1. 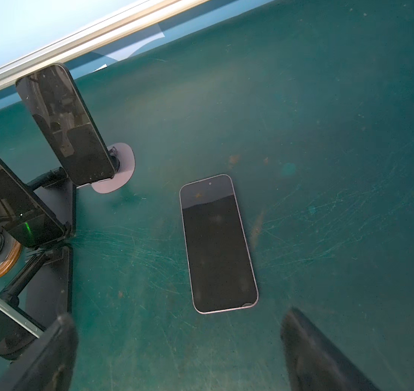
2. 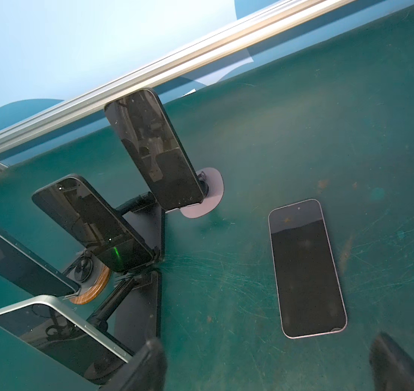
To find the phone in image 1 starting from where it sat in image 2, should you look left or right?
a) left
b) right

a

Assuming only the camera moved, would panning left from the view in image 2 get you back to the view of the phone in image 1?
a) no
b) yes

a

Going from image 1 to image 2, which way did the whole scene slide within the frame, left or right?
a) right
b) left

a

